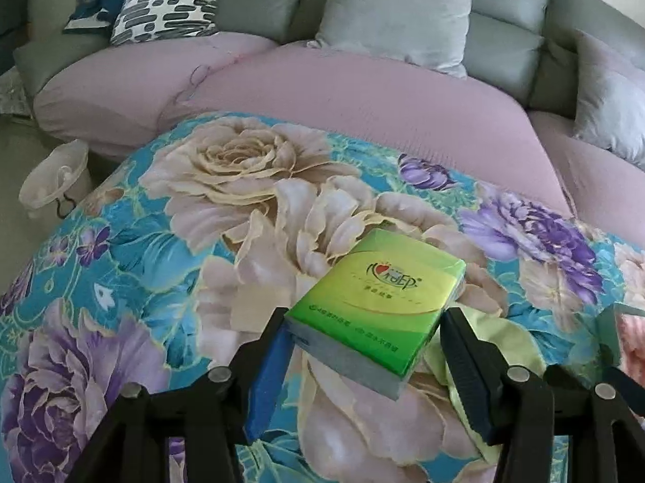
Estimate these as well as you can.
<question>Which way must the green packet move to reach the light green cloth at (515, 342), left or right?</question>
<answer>right</answer>
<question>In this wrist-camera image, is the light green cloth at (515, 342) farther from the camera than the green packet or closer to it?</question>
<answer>farther</answer>
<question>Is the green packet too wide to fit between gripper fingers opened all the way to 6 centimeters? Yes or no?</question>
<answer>No</answer>
